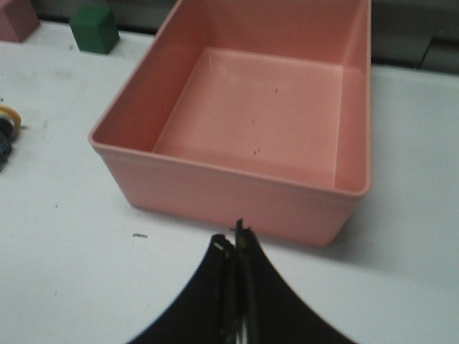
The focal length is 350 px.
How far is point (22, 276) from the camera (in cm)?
33.5
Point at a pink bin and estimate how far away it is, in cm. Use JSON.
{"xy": [239, 120], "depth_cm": 46.6}
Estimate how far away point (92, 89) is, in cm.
51.3
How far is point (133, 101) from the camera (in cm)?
36.9
